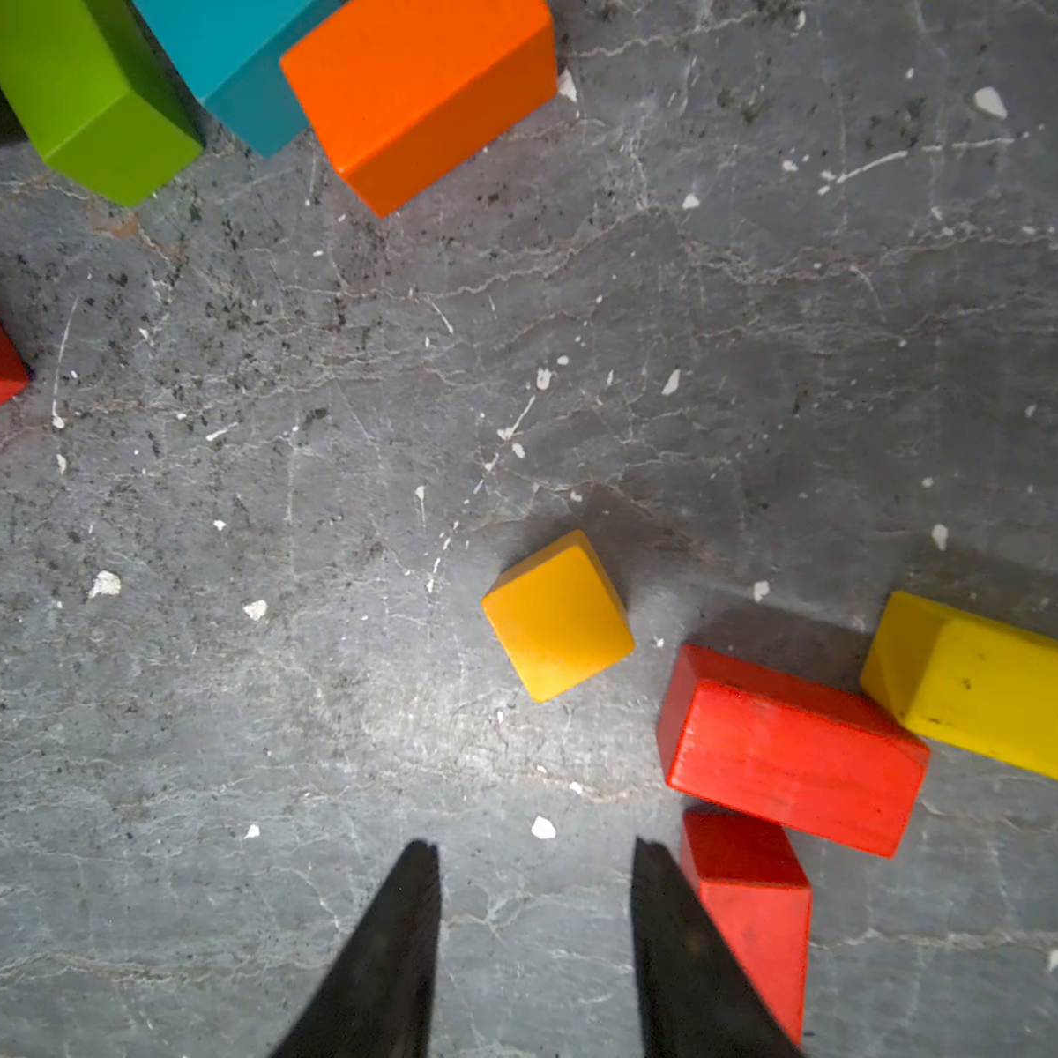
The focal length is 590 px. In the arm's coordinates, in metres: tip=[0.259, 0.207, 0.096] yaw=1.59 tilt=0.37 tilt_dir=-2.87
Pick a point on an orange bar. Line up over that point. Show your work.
Orange bar: pixel (417, 78)
Where the gripper would land: (580, 677)
Gap right in the picture ≈ -0.037 m
Gap up in the picture ≈ 0.142 m
Picture right, in the arm's axes = (cos(yaw), sin(yaw)) = (cos(1.59), sin(1.59)) = (-0.019, 1.000)
Picture up, in the arm's axes = (-sin(yaw), cos(yaw)) = (-1.000, -0.019)
Move = gap right × picture right + gap up × picture up = -0.037 × (-0.019, 1.000) + 0.142 × (-1.000, -0.019) = (-0.141, -0.040) m
New position = tip + move = (0.259, 0.207) + (-0.141, -0.040) = (0.118, 0.167) m
Length of the move = √((-0.141)² + (-0.040)²) = 0.147 m
Already lined up (within 0.02 m)? 0.147 ≥ 0.02, so no
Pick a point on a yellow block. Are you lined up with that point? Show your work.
Yellow block: pixel (981, 685)
Where the gripper would land: (580, 677)
Gap right in the picture ≈ 0.099 m
Gap up in the picture ≈ 0.012 m
Picture right, in the arm's axes = (cos(yaw), sin(yaw)) = (cos(1.59), sin(1.59)) = (-0.019, 1.000)
Picture up, in the arm's axes = (-sin(yaw), cos(yaw)) = (-1.000, -0.019)
Move = gap right × picture right + gap up × picture up = 0.099 × (-0.019, 1.000) + 0.012 × (-1.000, -0.019) = (-0.014, 0.099) m
New position = tip + move = (0.259, 0.207) + (-0.014, 0.099) = (0.245, 0.306) m
Length of the move = √((-0.014)² + 0.099²) = 0.100 m
Lined up (within 0.02 m)? 0.100 ≥ 0.02, so no
